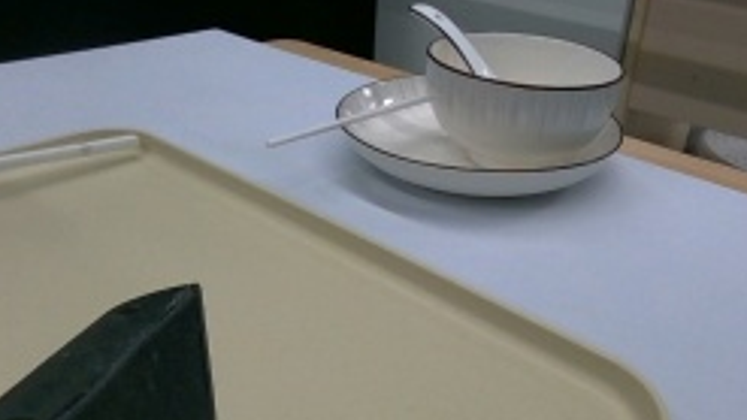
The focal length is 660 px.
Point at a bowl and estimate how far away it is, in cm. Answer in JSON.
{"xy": [524, 116], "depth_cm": 34.8}
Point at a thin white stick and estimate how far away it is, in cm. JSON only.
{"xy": [370, 113], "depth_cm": 42.9}
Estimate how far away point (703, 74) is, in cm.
131.7
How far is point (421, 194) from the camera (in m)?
0.382
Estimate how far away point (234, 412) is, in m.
0.225
